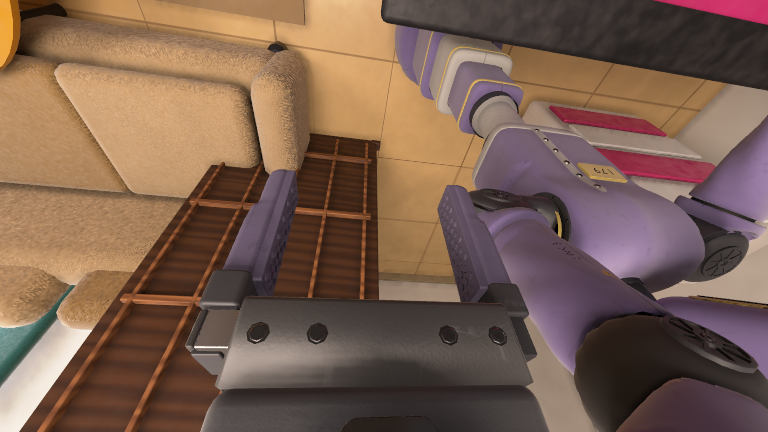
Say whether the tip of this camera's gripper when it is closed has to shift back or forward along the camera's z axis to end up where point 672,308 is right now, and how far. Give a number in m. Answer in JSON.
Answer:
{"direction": "forward", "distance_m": 0.138}

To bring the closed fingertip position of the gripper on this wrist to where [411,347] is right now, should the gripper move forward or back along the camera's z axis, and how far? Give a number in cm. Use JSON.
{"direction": "back", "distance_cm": 6.7}

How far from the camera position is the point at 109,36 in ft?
3.733

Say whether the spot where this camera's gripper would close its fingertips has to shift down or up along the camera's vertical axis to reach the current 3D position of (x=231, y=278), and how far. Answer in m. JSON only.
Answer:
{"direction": "down", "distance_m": 0.030}

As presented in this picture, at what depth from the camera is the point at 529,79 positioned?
5.008 ft

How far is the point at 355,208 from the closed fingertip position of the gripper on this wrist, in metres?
1.179

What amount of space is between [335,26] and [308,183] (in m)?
0.778

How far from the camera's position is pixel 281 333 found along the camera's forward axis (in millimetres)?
61

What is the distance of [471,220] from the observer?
0.112 metres

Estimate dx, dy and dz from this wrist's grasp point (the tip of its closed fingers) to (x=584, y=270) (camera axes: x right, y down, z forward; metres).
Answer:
(0.157, 0.053, 0.075)

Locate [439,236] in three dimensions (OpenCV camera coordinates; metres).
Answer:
(0.511, 0.189, 2.492)

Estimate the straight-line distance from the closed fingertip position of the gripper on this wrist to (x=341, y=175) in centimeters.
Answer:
136.7

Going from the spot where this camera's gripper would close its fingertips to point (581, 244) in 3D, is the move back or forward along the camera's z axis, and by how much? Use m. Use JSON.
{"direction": "forward", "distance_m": 0.189}

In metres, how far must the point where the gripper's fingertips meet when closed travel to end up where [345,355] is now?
0.082

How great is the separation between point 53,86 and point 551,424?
362.3 cm

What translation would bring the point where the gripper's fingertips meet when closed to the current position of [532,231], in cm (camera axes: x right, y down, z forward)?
(15.7, 2.8, 14.6)

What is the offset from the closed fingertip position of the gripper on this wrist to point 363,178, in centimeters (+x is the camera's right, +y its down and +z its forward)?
(-10.6, -19.2, 134.3)

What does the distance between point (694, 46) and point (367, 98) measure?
4.208 feet

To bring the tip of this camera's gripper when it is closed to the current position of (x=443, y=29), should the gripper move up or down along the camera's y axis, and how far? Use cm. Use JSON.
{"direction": "up", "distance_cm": 47.2}

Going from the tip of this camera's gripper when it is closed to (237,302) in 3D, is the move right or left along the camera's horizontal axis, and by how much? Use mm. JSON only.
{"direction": "left", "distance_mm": 33}
